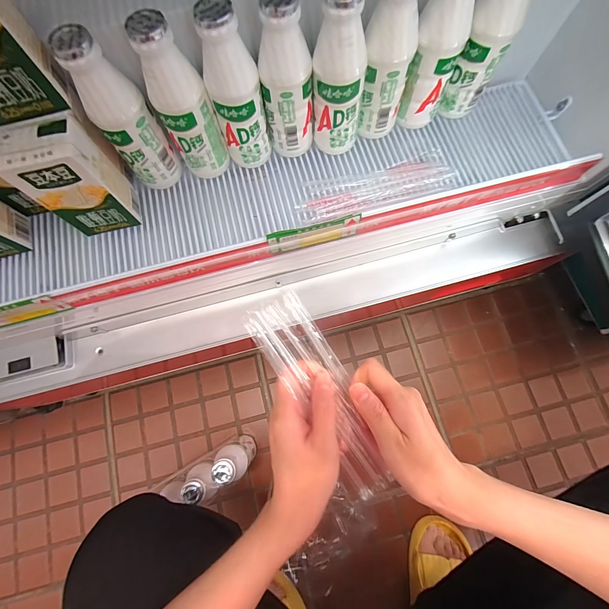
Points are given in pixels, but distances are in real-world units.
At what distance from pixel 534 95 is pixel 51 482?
978mm

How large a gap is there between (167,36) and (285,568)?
27.33 inches

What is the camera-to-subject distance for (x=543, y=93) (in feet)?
1.239

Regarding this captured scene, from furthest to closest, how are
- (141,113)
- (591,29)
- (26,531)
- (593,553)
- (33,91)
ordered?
(26,531)
(591,29)
(141,113)
(33,91)
(593,553)

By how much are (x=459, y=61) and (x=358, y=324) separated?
414mm

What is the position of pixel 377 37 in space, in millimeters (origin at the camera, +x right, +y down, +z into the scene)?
(65, -237, 259)

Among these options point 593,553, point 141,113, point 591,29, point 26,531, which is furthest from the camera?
point 26,531

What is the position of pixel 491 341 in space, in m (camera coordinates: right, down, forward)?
(0.371, 0.073, 0.582)

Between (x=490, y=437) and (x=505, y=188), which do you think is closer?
(x=505, y=188)

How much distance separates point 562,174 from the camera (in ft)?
1.080

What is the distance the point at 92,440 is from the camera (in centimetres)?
55.1

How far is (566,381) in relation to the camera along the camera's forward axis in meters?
0.568

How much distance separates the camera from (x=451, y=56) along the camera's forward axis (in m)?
0.283

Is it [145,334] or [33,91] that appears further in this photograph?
[145,334]

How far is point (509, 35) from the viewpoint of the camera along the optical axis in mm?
273

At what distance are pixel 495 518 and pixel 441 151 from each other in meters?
0.367

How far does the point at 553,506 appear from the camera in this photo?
0.681 feet

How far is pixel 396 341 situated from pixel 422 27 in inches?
18.24

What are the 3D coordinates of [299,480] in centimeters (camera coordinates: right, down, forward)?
(-0.4, 12.2, 20.3)

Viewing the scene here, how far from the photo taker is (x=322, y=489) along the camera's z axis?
204 mm

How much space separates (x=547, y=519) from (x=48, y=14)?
21.15 inches

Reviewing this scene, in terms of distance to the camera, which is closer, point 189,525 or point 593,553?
point 593,553

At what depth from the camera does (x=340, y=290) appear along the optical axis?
1.526ft
